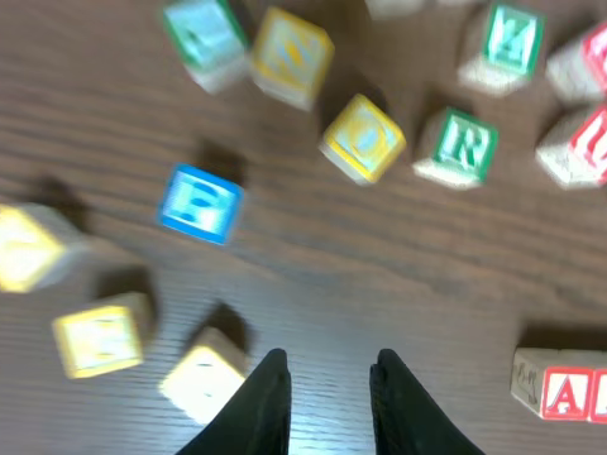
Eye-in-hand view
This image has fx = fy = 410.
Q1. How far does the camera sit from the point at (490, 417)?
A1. 244 millimetres

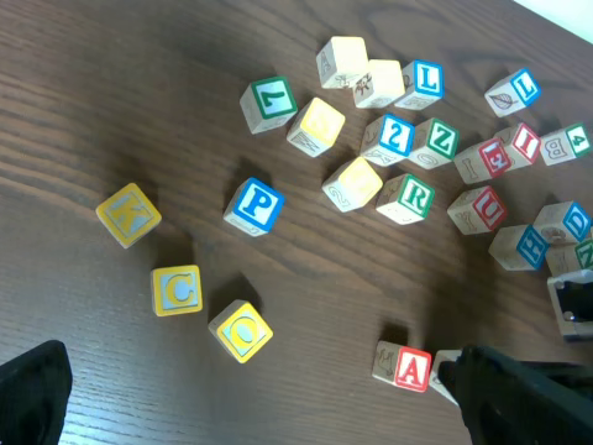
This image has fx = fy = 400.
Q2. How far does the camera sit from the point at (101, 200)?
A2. 268 millimetres

